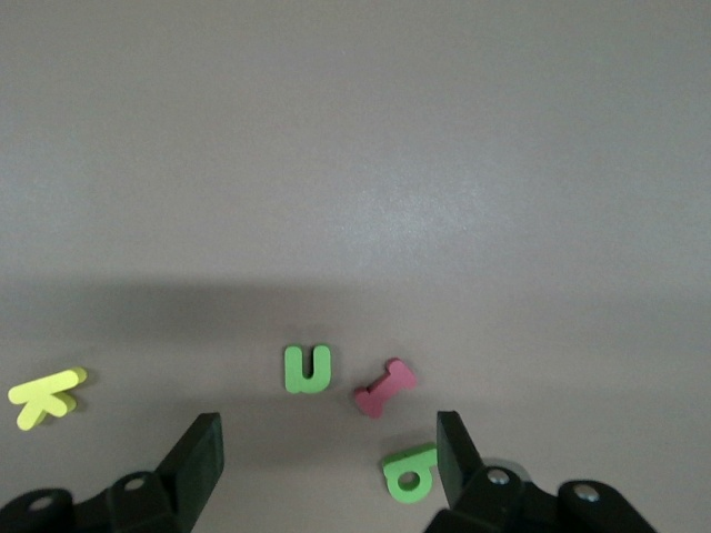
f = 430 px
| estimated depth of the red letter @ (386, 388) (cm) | 22.0 |
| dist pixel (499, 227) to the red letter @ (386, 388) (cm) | 10.4 |
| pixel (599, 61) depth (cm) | 23.0 |
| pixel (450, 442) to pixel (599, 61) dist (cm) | 21.9 |
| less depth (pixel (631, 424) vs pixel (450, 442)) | pixel (450, 442) |
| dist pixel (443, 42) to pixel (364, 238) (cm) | 11.1 |
